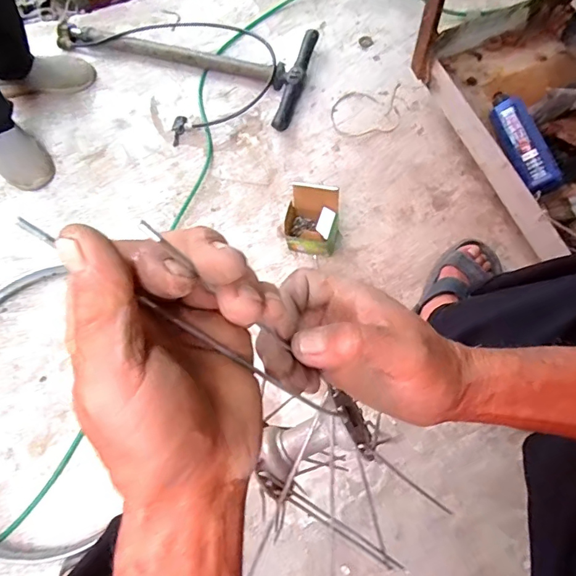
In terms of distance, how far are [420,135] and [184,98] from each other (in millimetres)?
534

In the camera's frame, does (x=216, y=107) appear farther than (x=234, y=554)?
Yes

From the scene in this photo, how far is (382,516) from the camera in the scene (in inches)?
28.37

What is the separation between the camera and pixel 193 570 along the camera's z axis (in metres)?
0.195

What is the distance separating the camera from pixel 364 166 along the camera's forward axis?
0.921 meters

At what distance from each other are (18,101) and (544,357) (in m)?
1.215

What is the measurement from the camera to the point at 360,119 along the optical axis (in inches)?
37.65

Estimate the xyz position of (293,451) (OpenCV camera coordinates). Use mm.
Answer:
(4, 123, 341)

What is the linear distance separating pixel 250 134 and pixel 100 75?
42.2cm

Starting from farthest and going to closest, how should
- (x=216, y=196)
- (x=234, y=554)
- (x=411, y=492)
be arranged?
(x=216, y=196)
(x=411, y=492)
(x=234, y=554)

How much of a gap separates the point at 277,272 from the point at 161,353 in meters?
0.696

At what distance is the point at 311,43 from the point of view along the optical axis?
978mm

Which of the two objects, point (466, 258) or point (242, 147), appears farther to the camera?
point (242, 147)

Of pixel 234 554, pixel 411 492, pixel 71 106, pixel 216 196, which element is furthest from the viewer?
pixel 71 106

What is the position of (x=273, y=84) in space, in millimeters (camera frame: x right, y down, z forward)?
(-32, -447, 995)

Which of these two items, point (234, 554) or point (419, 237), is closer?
point (234, 554)

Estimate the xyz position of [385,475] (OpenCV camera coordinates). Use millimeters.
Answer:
(158, 305, 735)

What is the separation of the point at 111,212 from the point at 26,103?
0.361 meters

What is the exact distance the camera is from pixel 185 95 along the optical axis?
1038 mm

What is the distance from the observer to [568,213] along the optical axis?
74.8cm

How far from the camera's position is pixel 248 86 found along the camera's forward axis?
3.279 feet

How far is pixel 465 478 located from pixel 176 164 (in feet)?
2.703

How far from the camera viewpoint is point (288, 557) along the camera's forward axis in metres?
0.711
